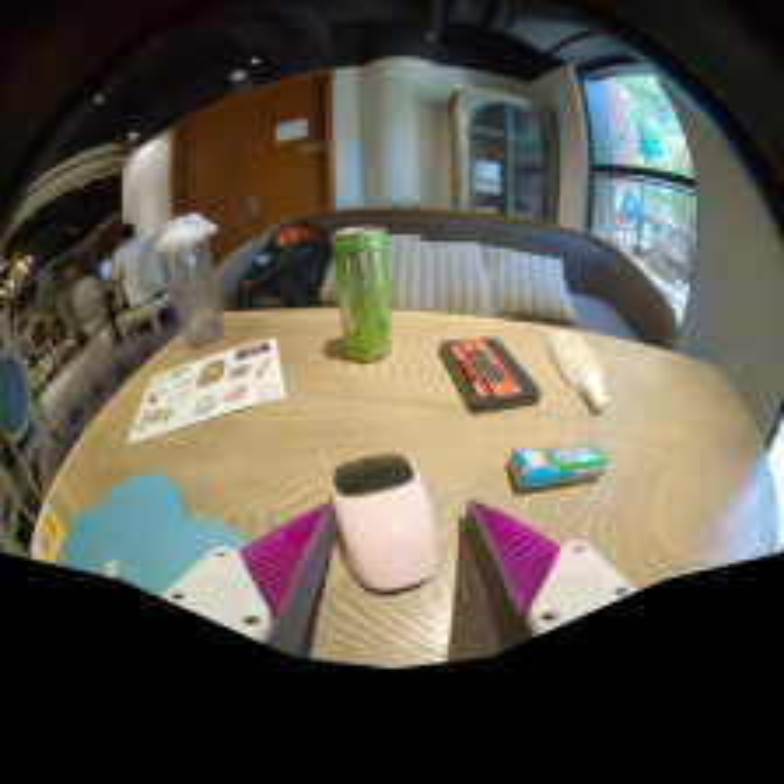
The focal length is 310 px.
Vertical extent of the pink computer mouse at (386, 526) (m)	0.035
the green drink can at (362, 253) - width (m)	0.052
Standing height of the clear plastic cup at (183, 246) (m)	0.197
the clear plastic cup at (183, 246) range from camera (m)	0.314
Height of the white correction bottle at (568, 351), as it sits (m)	0.023
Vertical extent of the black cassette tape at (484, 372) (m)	0.017
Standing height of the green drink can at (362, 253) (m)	0.149
